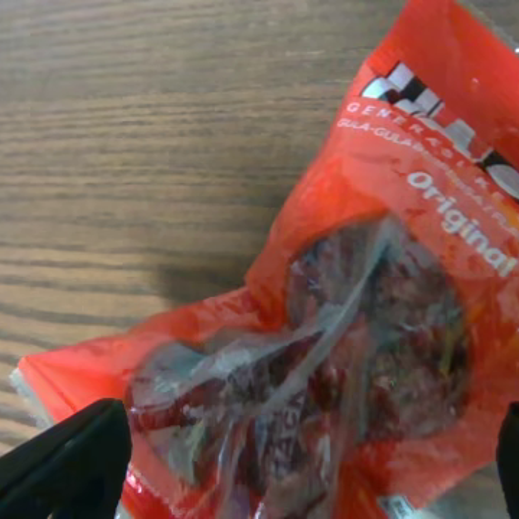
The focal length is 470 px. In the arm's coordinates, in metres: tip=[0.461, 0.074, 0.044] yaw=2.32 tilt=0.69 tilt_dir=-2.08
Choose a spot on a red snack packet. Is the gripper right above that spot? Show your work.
Red snack packet: at (488, 268)
Spot straight below the gripper: (313, 421)
Offset right in the image ≈ 0.037 m
Offset up in the image ≈ 0.032 m
Image right, in the arm's axes = (cos(yaw), sin(yaw)) = (cos(2.32), sin(2.32)) = (-0.681, 0.732)
Image up, in the arm's axes = (-sin(yaw), cos(yaw)) = (-0.732, -0.681)
Move = offset right × image right + offset up × image up = 0.037 × (-0.681, 0.732) + 0.032 × (-0.732, -0.681) = (-0.049, 0.005) m
Target = tip + move = (0.461, 0.074) + (-0.049, 0.005) = (0.412, 0.079) m
Distance to move = √((-0.049)² + 0.005²) = 0.049 m
Lined up (within 0.02 m)? 0.049 ≥ 0.02, so no
